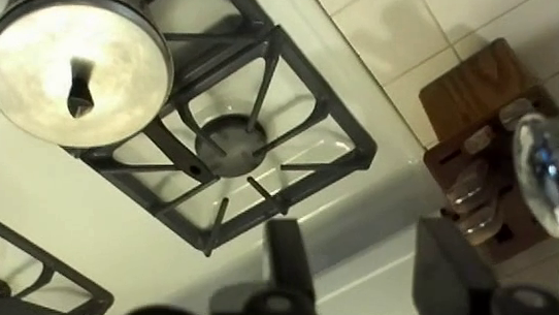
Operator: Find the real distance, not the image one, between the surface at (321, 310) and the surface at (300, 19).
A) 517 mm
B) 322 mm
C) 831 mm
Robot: B
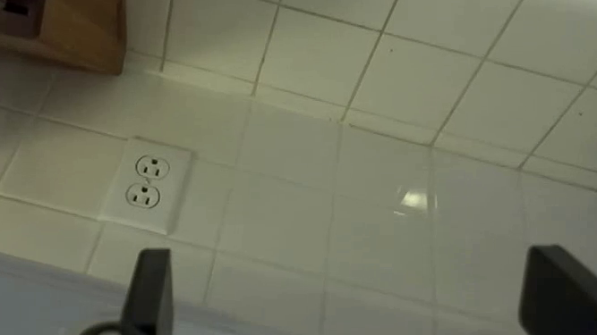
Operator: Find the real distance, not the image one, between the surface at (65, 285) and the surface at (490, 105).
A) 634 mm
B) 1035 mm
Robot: A
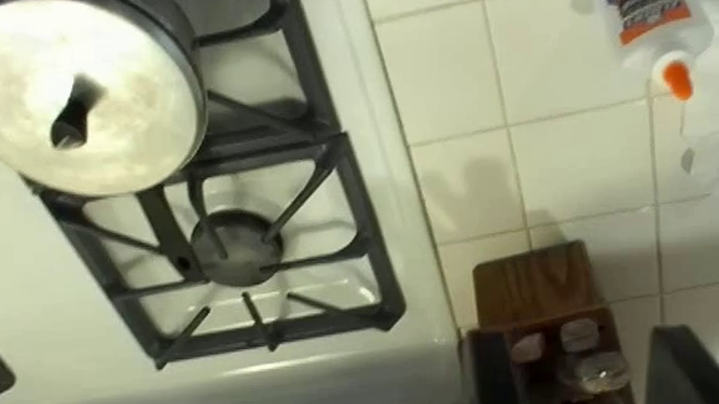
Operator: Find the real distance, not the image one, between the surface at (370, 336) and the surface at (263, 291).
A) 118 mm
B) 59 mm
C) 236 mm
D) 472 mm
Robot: A
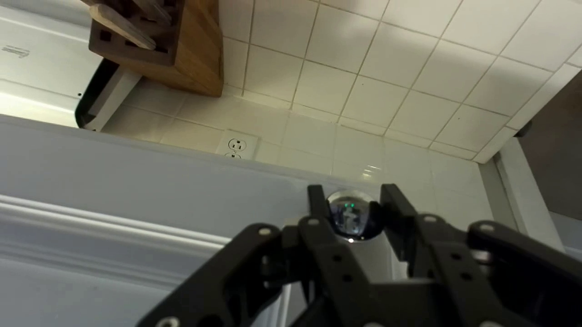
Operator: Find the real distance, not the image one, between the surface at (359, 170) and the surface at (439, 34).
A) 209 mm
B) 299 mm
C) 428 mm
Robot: B
